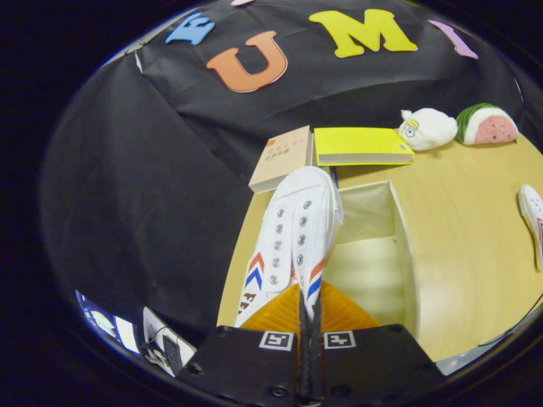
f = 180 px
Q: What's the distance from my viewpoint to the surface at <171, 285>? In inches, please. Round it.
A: 27
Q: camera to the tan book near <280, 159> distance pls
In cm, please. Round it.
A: 49
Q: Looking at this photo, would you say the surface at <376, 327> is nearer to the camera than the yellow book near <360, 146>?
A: Yep.
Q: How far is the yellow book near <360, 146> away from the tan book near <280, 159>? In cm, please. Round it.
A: 22
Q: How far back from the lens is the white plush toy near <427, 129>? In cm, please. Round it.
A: 32
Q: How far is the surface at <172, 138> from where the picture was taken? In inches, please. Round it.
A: 29
